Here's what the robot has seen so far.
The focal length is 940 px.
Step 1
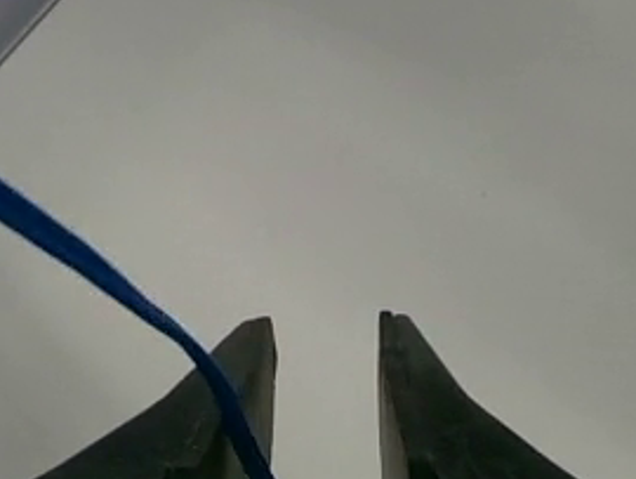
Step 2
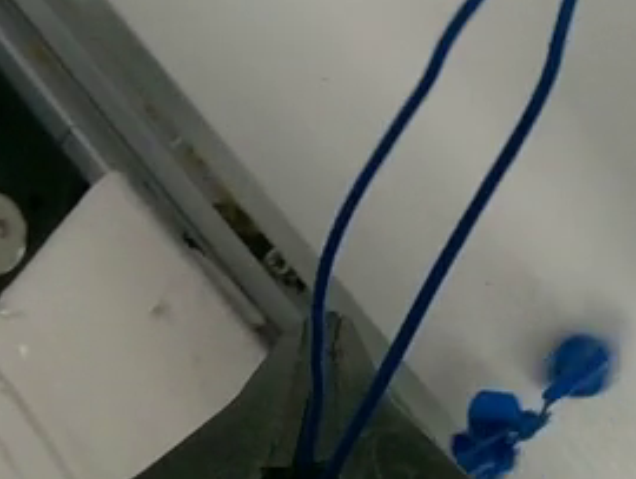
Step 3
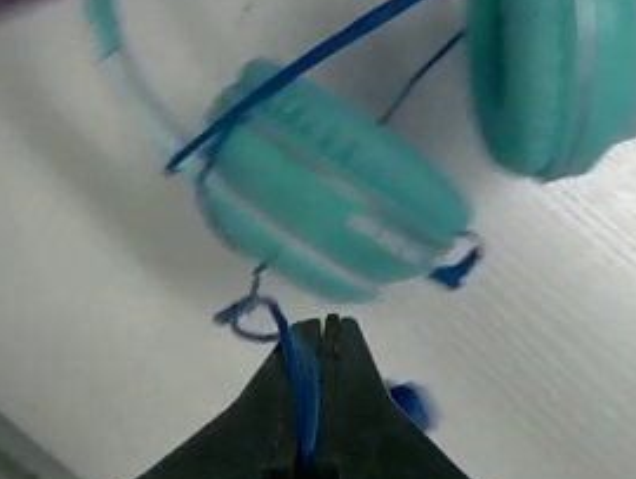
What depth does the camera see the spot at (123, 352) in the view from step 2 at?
31.7cm
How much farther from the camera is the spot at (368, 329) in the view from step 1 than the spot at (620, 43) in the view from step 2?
17.6cm
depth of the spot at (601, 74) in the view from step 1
42.5cm
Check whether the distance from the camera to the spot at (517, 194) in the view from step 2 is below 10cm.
no
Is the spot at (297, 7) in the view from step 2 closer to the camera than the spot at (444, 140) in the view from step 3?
yes
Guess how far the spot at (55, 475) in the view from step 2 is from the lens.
33.8cm
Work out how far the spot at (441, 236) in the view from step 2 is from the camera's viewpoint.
27.1cm
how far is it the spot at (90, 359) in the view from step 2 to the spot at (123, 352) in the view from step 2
1.4cm
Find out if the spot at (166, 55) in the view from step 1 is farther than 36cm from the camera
yes
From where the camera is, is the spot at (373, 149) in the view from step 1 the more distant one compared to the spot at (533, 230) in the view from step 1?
yes
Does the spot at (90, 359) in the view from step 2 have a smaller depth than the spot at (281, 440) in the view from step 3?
no
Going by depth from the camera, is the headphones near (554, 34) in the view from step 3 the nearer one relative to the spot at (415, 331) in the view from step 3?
yes
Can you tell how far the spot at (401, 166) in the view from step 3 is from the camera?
27.3cm
